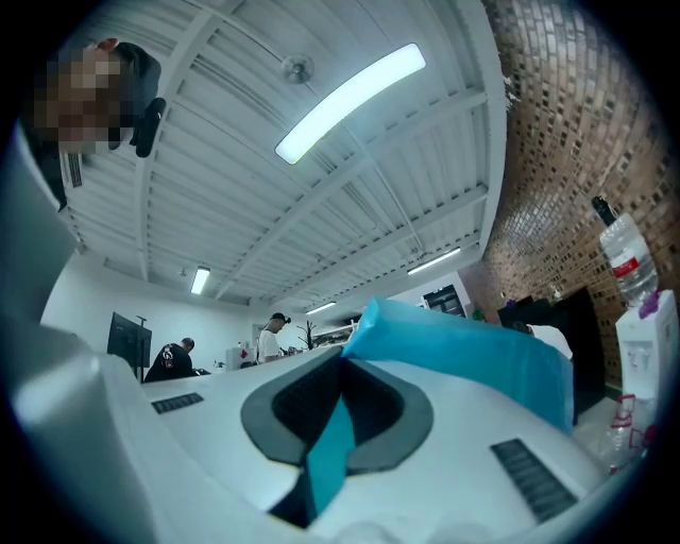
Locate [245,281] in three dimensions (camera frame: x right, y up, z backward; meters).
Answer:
(-2.196, -0.257, -3.384)

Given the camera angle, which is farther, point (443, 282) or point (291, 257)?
point (443, 282)

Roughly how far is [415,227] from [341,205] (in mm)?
1274

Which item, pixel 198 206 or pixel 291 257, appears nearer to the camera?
pixel 198 206

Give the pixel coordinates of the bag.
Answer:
[473,357]

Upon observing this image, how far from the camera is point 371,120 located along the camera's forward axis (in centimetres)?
113.3

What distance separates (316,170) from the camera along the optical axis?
5.040ft

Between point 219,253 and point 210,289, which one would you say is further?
point 210,289

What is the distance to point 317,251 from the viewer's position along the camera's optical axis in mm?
2848

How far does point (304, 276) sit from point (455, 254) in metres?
3.68

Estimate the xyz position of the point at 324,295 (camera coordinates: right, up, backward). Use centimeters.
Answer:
(-51.8, -79.8, -486.8)

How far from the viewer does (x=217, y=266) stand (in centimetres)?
267.7

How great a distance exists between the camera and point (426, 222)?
7.633ft

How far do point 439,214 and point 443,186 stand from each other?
18.11 inches

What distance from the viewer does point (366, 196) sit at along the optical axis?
75.89 inches

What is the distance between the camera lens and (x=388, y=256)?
3.39 meters

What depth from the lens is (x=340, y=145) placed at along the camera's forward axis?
4.346 ft

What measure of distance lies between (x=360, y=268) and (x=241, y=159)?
117.29 inches
